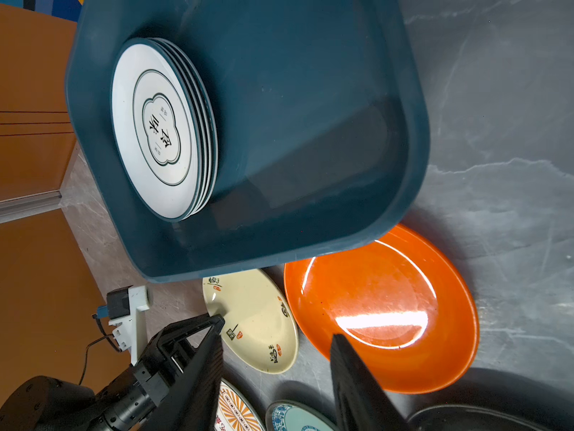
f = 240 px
<question>Could you estimate how far point (85,101) is from the camera?</question>
<answer>I'd estimate 11.3 in.</answer>
<question>Can you tell me which is farther away, point (134,52) or point (326,15)?</question>
<answer>I think point (134,52).</answer>
<question>Hey, which is nearer the camera, point (542,91) or point (221,187)?</question>
<answer>The nearer one is point (542,91).</answer>
